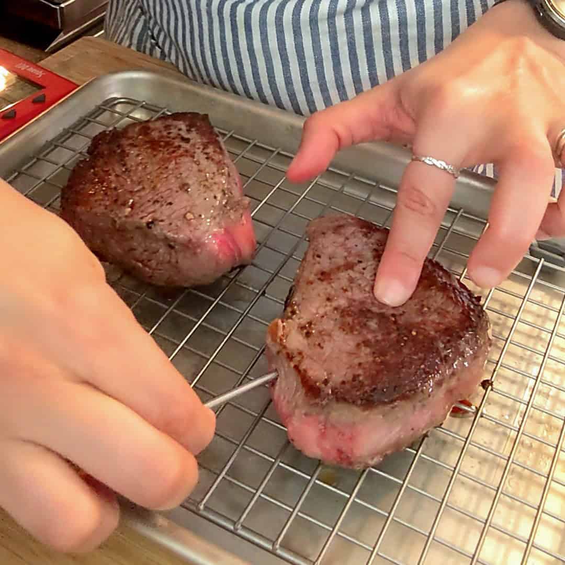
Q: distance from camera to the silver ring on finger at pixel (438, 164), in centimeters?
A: It's 43.1 cm away.
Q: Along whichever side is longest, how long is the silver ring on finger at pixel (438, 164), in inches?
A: It comes to about 0.8 in.
